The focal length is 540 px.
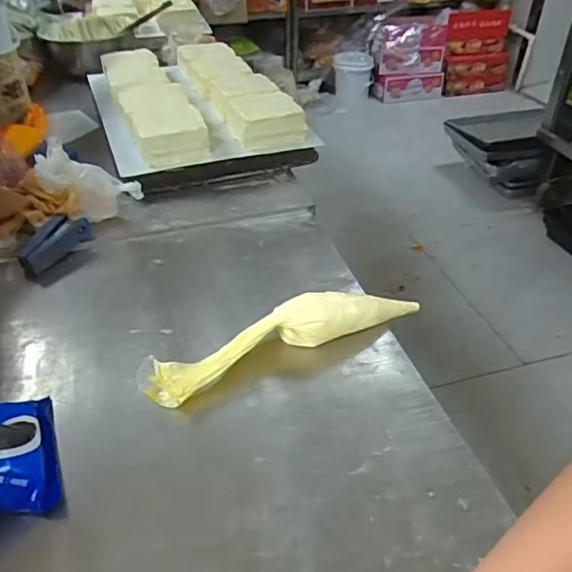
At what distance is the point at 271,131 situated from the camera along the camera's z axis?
1071 millimetres

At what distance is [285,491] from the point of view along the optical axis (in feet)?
1.766

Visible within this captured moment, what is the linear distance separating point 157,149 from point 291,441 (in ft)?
2.109

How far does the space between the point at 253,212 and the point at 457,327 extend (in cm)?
119.6

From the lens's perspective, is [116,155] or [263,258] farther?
[116,155]

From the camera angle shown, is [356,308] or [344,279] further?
[344,279]

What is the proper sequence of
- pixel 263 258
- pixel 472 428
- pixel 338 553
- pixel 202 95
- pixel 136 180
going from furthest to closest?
pixel 472 428 > pixel 202 95 > pixel 136 180 > pixel 263 258 > pixel 338 553

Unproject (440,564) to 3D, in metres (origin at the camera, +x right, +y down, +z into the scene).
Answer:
(0.137, 0.248, 0.484)

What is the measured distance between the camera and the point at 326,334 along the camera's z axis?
690mm

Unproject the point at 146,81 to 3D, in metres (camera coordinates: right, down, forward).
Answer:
(-0.323, -0.474, 1.257)

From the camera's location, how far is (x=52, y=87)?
1.546 m

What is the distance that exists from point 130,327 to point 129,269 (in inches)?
5.74

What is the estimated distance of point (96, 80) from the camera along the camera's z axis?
1370 millimetres

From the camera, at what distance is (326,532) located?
1.668ft

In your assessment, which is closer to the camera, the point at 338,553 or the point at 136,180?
the point at 338,553

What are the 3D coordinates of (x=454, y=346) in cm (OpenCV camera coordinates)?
(57.0, 20.4, 184.1)

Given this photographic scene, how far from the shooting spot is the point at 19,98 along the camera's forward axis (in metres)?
1.271

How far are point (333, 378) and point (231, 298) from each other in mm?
206

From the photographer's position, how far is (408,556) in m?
0.490

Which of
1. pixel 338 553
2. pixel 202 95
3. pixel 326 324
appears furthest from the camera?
pixel 202 95

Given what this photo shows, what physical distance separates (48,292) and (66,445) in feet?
0.951

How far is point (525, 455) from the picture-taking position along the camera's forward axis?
4.819 ft

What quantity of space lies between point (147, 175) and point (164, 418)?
1.734ft
